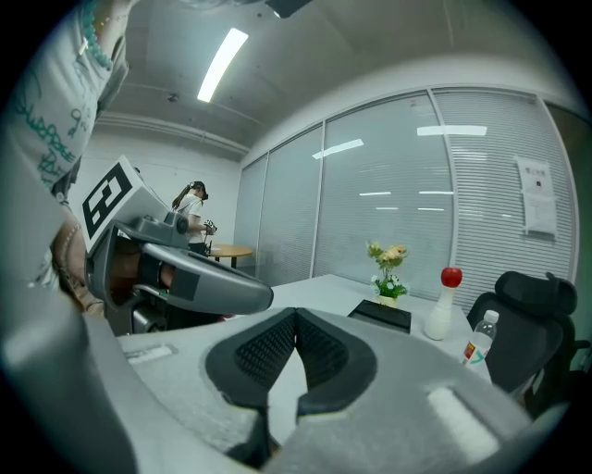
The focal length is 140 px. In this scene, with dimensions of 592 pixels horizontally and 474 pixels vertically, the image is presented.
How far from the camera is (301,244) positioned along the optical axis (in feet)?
5.06

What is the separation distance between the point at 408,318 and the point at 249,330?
0.58 m

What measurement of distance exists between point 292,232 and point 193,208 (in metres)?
1.11

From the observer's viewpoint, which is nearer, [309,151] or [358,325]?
[358,325]

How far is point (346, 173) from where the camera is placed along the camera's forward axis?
117.9cm

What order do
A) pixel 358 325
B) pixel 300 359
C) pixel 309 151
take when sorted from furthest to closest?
pixel 309 151 > pixel 300 359 > pixel 358 325

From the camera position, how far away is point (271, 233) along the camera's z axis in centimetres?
196.8

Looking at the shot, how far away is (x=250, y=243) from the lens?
2.42 m

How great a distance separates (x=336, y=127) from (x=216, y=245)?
7.836ft

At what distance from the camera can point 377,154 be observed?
964 mm

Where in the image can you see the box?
(381,316)

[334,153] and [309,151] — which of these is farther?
[309,151]

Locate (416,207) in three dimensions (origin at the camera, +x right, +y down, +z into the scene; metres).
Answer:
(0.816, -0.208, 0.777)

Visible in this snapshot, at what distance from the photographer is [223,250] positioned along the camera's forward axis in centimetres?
182.1

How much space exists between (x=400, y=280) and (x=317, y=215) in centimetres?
92.3

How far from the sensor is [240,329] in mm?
64

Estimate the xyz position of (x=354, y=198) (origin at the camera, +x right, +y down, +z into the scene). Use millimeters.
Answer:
(488, -339, 1122)

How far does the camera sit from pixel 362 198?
107.6 cm
